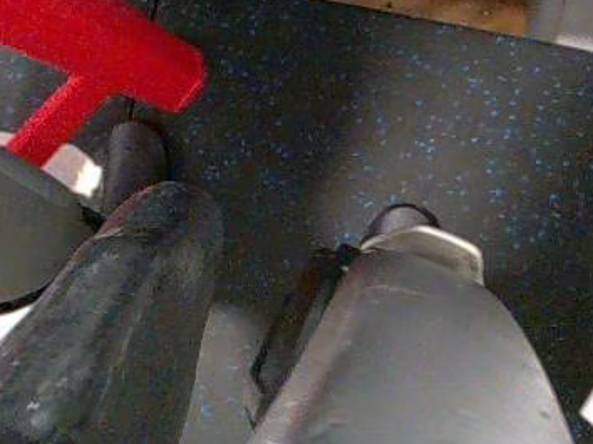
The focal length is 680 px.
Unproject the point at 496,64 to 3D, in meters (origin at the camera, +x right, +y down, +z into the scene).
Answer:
(0.182, -0.143, 0.595)

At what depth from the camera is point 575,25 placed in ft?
2.41

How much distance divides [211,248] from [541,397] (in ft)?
0.32

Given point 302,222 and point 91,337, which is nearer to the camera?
point 91,337

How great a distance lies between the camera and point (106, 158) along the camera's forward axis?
0.66 meters

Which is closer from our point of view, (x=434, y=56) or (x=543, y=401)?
(x=543, y=401)

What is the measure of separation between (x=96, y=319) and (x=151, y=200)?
26mm

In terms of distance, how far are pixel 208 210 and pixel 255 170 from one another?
0.56 meters

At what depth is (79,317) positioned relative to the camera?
65 mm

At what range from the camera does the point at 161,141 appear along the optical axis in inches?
26.15

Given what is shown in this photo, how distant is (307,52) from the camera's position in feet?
2.07

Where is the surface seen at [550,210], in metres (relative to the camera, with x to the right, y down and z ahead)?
(0.228, -0.011, 0.598)

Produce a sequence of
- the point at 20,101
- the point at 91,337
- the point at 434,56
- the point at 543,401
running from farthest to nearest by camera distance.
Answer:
the point at 20,101, the point at 434,56, the point at 543,401, the point at 91,337

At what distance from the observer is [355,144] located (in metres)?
0.63

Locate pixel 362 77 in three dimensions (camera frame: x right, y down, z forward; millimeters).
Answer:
(62, -135, 622)

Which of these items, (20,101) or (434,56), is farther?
(20,101)

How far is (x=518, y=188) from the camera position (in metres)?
0.60

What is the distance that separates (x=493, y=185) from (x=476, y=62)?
0.369ft

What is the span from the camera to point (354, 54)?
0.62 metres

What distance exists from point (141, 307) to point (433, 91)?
1.881ft

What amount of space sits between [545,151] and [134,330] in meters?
0.58

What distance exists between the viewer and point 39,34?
1.538 ft

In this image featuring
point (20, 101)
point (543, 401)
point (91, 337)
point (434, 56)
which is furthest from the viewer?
point (20, 101)
